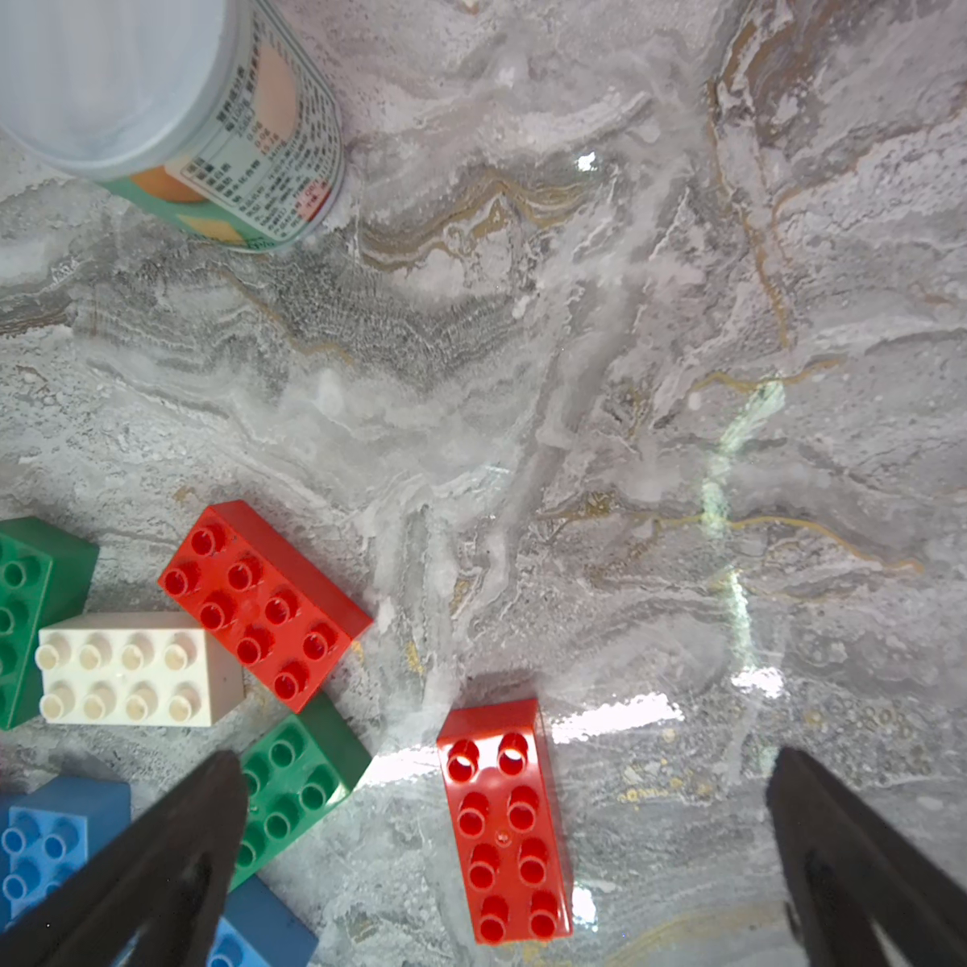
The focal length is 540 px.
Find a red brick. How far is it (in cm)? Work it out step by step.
Pixel: (507, 844)
Edge pixels: (454, 833), (559, 815)
Apparent size = √((559 − 454)² + (833 − 815)²) = 107 px
Actual size ≈ 3.3 cm
Depth = focal length × actual size ÷ apparent size = 540 × 3.3 ÷ 107 = 16.7 cm
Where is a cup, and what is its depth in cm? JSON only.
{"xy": [197, 126], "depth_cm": 12.5}
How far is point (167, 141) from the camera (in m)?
0.123
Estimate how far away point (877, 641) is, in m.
0.170
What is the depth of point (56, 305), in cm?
20.3
